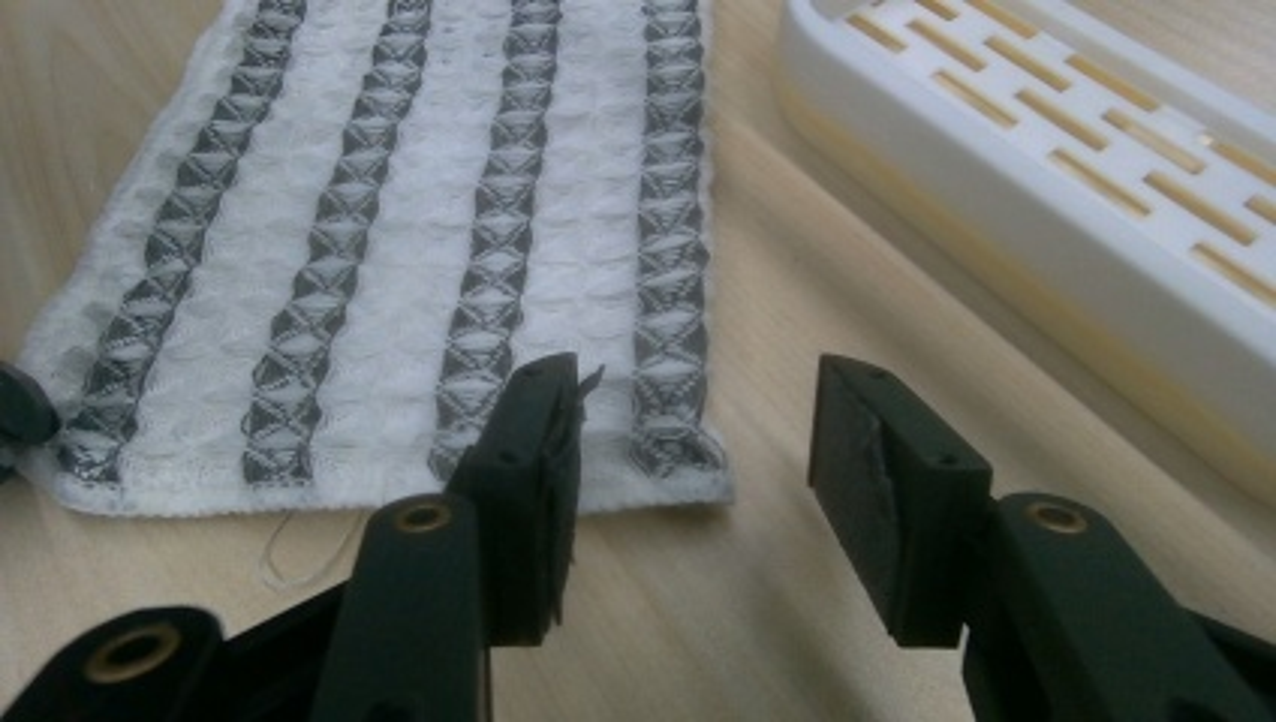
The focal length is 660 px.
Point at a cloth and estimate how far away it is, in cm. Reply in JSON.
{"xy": [404, 218], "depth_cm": 13.8}
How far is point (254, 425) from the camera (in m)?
0.118
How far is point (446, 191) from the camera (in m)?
0.141
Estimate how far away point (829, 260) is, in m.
0.138
